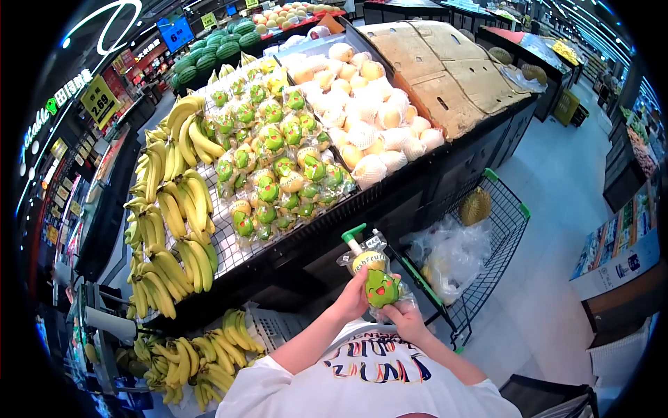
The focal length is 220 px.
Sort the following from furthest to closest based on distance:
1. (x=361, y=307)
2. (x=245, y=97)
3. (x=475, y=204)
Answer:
(x=475, y=204), (x=245, y=97), (x=361, y=307)

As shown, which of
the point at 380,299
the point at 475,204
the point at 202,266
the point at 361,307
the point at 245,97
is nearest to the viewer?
the point at 380,299

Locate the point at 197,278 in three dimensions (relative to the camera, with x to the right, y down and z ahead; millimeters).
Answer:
(-526, 240, 592)

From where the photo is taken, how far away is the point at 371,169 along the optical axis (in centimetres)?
68.3

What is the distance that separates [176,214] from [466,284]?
3.878 feet

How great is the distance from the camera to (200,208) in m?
0.61

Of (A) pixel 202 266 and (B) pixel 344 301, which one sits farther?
(A) pixel 202 266

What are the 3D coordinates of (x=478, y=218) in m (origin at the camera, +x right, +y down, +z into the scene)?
(0.717, 0.041, 1.013)

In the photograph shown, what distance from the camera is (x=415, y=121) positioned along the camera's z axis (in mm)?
787

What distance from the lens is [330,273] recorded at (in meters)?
1.07

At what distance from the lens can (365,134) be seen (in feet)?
2.30

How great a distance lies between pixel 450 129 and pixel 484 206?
450 mm

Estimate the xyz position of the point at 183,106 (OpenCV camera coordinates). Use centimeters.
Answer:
(-70.6, -44.9, 64.3)

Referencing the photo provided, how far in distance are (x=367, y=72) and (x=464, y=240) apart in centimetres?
95.9

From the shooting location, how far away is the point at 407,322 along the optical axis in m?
0.38

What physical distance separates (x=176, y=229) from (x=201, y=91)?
0.70 m

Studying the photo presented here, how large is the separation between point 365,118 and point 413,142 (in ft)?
0.64

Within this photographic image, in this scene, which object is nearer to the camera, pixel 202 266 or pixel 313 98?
pixel 202 266

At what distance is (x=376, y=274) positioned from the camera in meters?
0.40

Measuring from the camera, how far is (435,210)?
4.801ft

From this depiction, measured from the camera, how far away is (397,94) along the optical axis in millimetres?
746

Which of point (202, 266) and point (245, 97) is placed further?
point (245, 97)

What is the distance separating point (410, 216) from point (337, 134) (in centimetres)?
64.7
